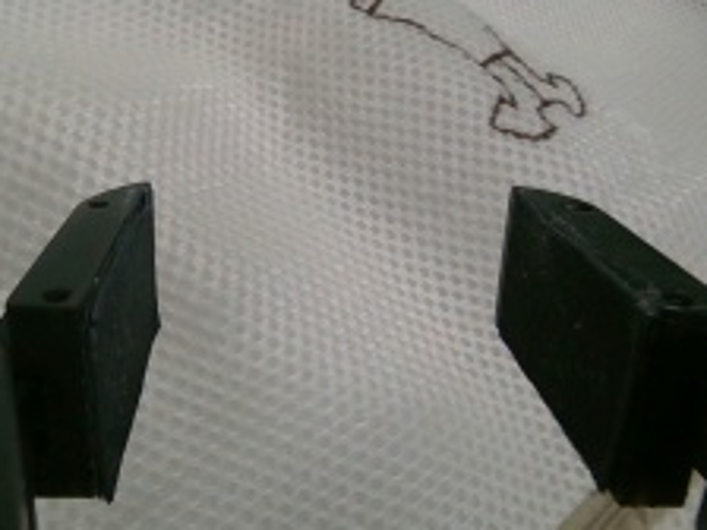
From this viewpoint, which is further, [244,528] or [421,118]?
[421,118]

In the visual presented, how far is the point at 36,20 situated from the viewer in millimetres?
180

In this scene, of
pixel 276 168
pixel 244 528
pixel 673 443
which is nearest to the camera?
pixel 673 443

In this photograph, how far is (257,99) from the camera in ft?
0.668

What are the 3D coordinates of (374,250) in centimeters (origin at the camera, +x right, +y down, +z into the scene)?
(0.5, -0.4, 20.0)

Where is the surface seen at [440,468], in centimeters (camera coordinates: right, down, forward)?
(2.1, 5.1, 17.8)

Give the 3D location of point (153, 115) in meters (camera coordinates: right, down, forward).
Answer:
(-0.055, -0.041, 0.180)

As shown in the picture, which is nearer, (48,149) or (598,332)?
(598,332)

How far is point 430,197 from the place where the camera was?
0.685 ft

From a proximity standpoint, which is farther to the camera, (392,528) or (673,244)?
(673,244)

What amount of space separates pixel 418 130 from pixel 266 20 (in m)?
0.059

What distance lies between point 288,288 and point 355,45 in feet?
0.274

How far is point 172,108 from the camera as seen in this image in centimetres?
18.5

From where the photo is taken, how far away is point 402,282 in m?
0.200

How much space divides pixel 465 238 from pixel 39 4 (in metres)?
0.142

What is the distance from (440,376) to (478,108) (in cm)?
8.4

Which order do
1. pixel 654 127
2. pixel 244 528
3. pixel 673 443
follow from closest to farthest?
1. pixel 673 443
2. pixel 244 528
3. pixel 654 127

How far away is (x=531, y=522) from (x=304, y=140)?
0.395ft

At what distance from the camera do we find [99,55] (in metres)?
0.183

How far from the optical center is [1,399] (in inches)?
2.48

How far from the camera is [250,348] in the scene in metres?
0.166

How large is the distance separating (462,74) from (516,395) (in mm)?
99

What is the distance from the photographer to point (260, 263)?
0.587 ft
